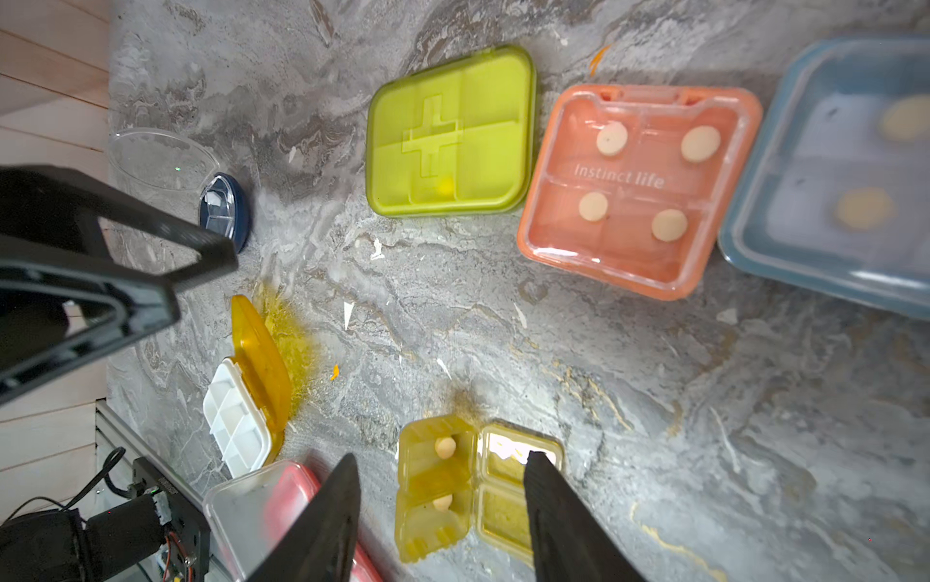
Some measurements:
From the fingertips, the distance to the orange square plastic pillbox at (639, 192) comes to 11.5 centimetres.
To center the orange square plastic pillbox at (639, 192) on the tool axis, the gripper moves 7.2 centimetres right and 6.3 centimetres up.
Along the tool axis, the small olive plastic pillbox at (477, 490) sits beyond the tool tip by 4.9 centimetres.
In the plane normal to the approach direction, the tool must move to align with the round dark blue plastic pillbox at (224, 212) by 19.7 centimetres left and 1.5 centimetres up.
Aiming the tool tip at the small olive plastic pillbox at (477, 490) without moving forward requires 1.6 centimetres right and 8.1 centimetres down.
